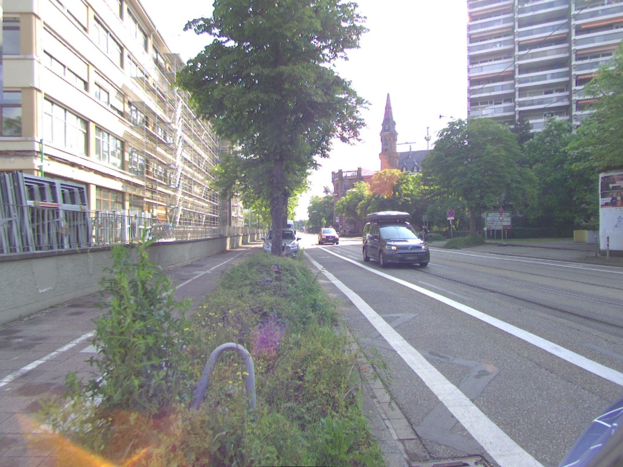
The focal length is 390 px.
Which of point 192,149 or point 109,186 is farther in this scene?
point 192,149

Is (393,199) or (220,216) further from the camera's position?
(220,216)

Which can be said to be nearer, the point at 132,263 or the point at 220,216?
the point at 132,263

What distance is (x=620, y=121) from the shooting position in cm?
1793

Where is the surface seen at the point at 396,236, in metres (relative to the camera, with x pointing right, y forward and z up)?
(3.60, 16.65, -0.14)

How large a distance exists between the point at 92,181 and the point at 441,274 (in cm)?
2435

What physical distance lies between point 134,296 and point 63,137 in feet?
65.0

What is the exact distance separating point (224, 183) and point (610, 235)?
21.0 meters

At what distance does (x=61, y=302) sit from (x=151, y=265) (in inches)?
194

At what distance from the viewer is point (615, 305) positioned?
7.00m

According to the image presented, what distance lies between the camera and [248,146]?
11422mm

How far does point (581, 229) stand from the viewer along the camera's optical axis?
31966mm

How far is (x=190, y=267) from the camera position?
15142 mm

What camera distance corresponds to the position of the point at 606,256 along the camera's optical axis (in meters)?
18.3

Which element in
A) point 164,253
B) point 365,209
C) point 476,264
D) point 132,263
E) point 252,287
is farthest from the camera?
point 365,209

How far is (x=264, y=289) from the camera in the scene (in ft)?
21.3

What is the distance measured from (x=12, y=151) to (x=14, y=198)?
15.9 metres

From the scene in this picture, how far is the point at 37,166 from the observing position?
2002 cm

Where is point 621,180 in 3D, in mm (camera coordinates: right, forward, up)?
(14192, 18325, 2343)

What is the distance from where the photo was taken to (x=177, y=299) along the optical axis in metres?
8.14

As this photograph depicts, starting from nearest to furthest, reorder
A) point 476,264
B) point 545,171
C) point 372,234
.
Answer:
point 476,264
point 372,234
point 545,171

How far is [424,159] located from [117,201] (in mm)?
26914

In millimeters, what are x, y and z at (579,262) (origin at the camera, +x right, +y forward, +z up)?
(10931, 16304, -1152)
